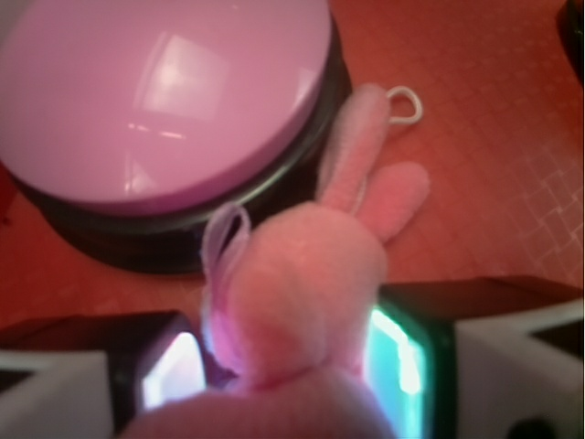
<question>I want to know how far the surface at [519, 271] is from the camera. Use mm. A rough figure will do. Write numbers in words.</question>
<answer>Seventy-one millimetres.</answer>
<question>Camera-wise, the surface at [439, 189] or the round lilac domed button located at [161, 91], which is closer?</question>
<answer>The round lilac domed button located at [161, 91].</answer>
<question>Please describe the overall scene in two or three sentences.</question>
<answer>A pink plush toy with long ears, resembling a rabbit, is positioned between the two jaws of a gripper at the bottom of the view. Behind it is a round, domed object with a glossy pinkish-purple top and a black base. The objects are on a reddish surface with a faint grid-like pattern, and bright light glows on the inner sides of the gripper.</answer>
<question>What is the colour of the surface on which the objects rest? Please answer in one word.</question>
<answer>Red</answer>
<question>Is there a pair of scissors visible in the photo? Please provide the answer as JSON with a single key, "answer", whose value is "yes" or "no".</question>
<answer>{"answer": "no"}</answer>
